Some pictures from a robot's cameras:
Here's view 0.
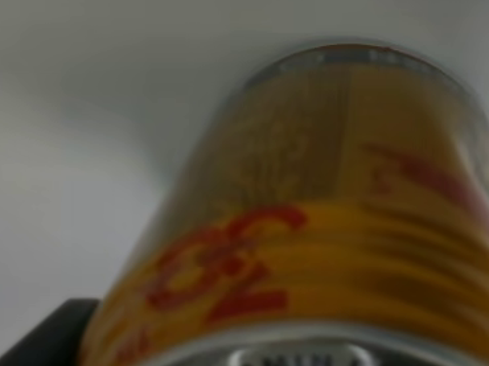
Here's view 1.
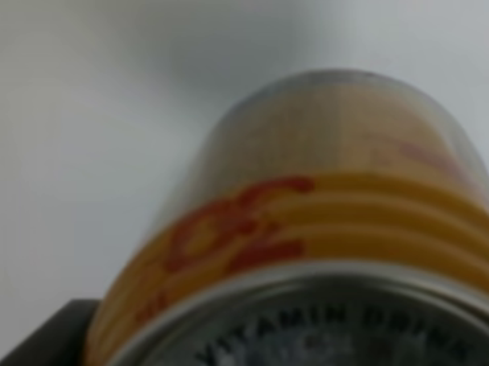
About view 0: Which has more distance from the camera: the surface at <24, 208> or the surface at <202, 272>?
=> surface at <24, 208>
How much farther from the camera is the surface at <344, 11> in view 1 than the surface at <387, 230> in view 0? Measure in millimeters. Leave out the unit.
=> 161
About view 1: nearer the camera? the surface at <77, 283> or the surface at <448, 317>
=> surface at <448, 317>
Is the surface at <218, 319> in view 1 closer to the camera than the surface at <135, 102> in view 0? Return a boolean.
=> true
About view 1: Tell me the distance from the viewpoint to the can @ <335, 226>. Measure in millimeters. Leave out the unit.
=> 87
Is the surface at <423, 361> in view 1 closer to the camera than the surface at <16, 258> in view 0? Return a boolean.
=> true
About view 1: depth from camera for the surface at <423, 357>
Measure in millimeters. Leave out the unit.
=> 83
